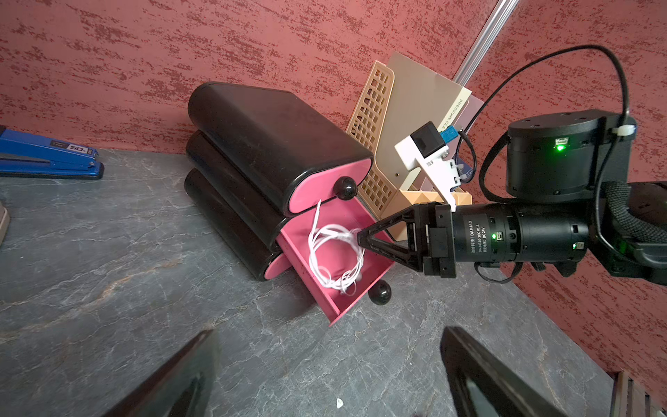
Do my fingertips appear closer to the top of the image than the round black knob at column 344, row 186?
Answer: No
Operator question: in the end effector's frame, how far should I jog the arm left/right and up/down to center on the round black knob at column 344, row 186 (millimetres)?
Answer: Right: 17 mm, down: 25 mm
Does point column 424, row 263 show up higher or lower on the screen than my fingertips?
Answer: Higher
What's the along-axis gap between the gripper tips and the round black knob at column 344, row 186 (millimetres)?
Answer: Approx. 215 mm
